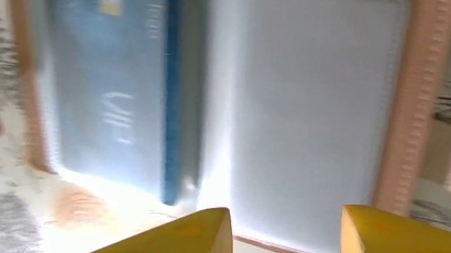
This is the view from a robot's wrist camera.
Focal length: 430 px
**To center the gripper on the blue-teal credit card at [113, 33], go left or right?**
left

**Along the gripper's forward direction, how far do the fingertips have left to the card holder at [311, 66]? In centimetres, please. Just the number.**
4.9

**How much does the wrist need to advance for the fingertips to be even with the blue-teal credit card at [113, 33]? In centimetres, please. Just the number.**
6.8

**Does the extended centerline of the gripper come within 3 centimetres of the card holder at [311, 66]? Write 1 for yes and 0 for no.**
1

